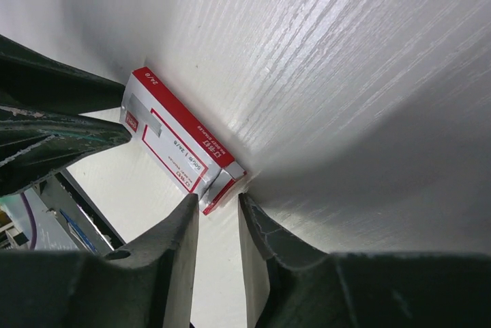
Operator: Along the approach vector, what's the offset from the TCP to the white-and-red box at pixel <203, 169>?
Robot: 0.7 cm.
